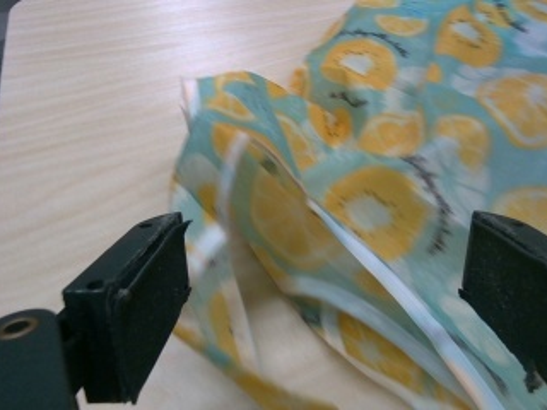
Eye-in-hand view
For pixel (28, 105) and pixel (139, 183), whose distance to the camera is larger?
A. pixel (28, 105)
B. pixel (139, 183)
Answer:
A
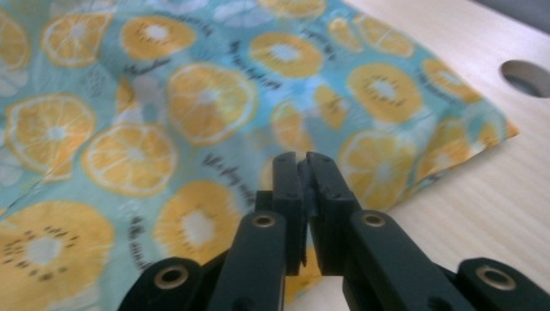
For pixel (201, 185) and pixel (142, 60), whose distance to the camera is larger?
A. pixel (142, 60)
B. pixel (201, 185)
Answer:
A
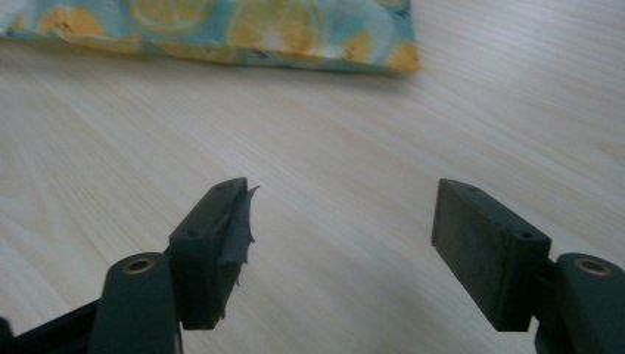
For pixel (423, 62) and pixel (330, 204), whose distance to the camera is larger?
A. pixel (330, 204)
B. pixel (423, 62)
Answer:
B
